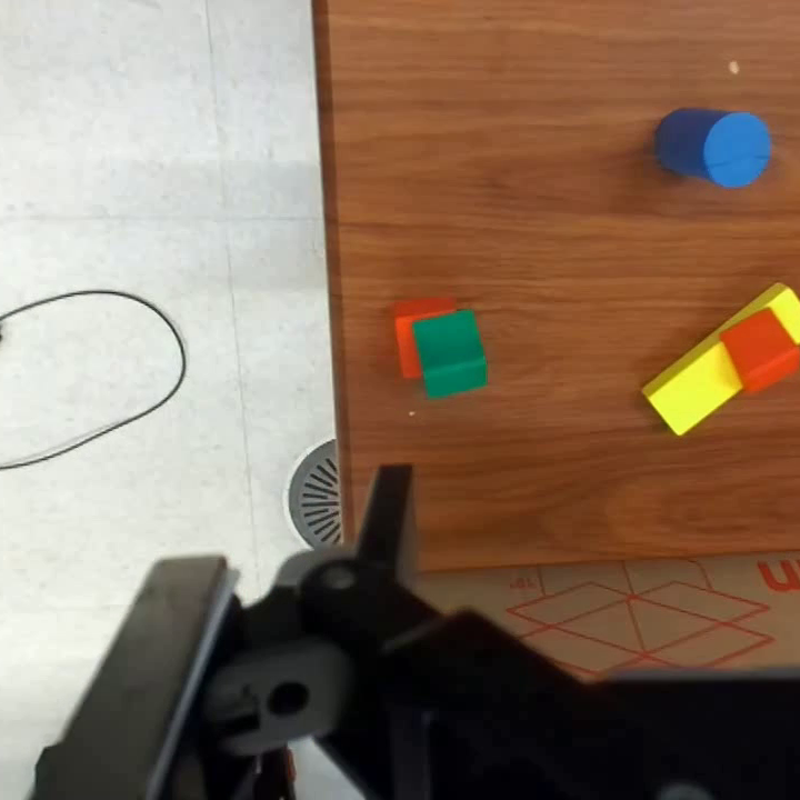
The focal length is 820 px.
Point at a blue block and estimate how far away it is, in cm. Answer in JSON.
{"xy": [710, 142], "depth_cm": 33.1}
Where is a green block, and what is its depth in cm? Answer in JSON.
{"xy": [449, 337], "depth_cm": 37.4}
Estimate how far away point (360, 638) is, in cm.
10.2
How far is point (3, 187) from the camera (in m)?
1.024
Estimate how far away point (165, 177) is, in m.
1.048
